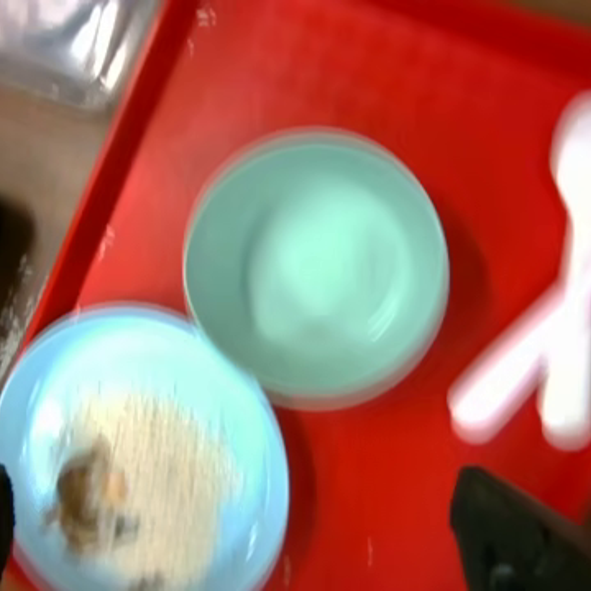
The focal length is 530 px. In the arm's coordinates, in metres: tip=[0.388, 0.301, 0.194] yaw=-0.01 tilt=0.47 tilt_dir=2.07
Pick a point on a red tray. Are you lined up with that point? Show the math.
Red tray: at (450, 79)
Where the gripper would land: (320, 353)
Offset right in the image ≈ 0.064 m
Offset up in the image ≈ 0.140 m
Image right, in the arm's axes = (cos(yaw), sin(yaw)) = (cos(-0.01), sin(-0.01)) = (1.000, -0.010)
Image up, in the arm's axes = (-sin(yaw), cos(yaw)) = (0.010, 1.000)
Move = offset right × image right + offset up × image up = 0.064 × (1.000, -0.010) + 0.140 × (0.010, 1.000) = (0.065, 0.139) m
Target = tip + move = (0.388, 0.301) + (0.065, 0.139) = (0.453, 0.440) m
Length of the move = √(0.065² + 0.139²) = 0.153 m
Lined up (within 0.02 m)? 0.153 ≥ 0.02, so no
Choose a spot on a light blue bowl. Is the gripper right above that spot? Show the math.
Light blue bowl: at (125, 345)
Where the gripper would land: (320, 353)
Offset right in the image ≈ -0.115 m
Offset up in the image ≈ -0.001 m
Image right, in the arm's axes = (cos(yaw), sin(yaw)) = (cos(-0.01), sin(-0.01)) = (1.000, -0.010)
Image up, in the arm's axes = (-sin(yaw), cos(yaw)) = (0.010, 1.000)
Move = offset right × image right + offset up × image up = -0.115 × (1.000, -0.010) + (-0.001) × (0.010, 1.000) = (-0.115, 0.000) m
Target = tip + move = (0.388, 0.301) + (-0.115, 0.000) = (0.273, 0.301) m
Length of the move = √((-0.115)² + 0.000²) = 0.115 m
Lined up (within 0.02 m)? 0.115 ≥ 0.02, so no
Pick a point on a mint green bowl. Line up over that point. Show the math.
Mint green bowl: at (319, 253)
Where the gripper would land: (320, 353)
Offset right in the image ≈ -0.002 m
Offset up in the image ≈ 0.052 m
Image right, in the arm's axes = (cos(yaw), sin(yaw)) = (cos(-0.01), sin(-0.01)) = (1.000, -0.010)
Image up, in the arm's axes = (-sin(yaw), cos(yaw)) = (0.010, 1.000)
Move = offset right × image right + offset up × image up = -0.002 × (1.000, -0.010) + 0.052 × (0.010, 1.000) = (-0.001, 0.052) m
Target = tip + move = (0.388, 0.301) + (-0.001, 0.052) = (0.387, 0.353) m
Length of the move = √((-0.001)² + 0.052²) = 0.052 m
Lined up before moving (within 0.02 m)? 0.052 ≥ 0.02, so no
